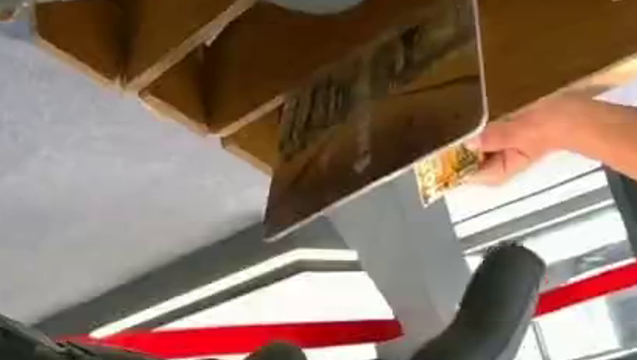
Prompt: When you look at this photo, can you tell me which of the two, the point at <183, 203> or the point at <100, 165>, is positioned farther away from the camera that took it?
1: the point at <100, 165> 2: the point at <183, 203>
Response: 2

Prompt: Find the distance between the point at <391, 21> and the camera.
1: 0.15 meters 2: 0.31 meters
Response: 1

Prompt: Which is closest to the camera between the point at <119, 45> and the point at <91, 169>?
1: the point at <91, 169> 2: the point at <119, 45>
Response: 2

Prompt: What depth would a depth sensor at the camera report for the point at <136, 200>?
1: 4.64 meters 2: 7.55 meters 3: 1.75 meters 4: 2.85 meters
Response: 4

Prompt: Find out if the point at <200, 237> is farther than 2 meters from the camera
1: Yes 2: No
Response: 1

Prompt: Now find how far the point at <91, 169> is from the point at <391, 21>.
1: 2.42 meters 2: 11.55 meters 3: 5.29 meters
Response: 1

